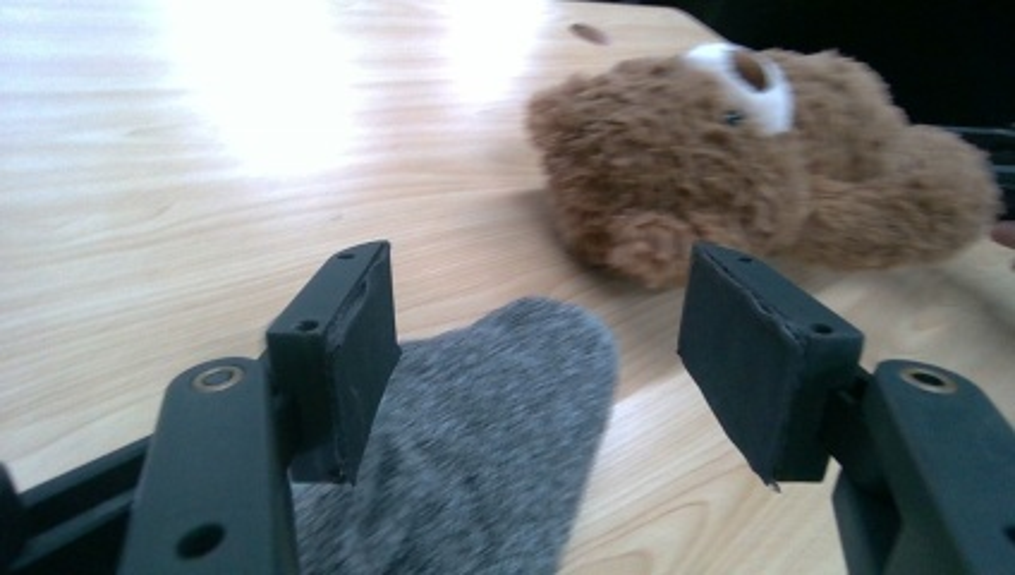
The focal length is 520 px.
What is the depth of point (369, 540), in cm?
15.7
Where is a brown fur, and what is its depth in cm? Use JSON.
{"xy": [860, 190], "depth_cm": 28.8}
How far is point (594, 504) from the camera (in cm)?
20.9
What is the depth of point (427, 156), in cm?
32.8
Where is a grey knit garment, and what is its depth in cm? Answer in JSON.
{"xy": [460, 506], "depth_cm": 16.9}
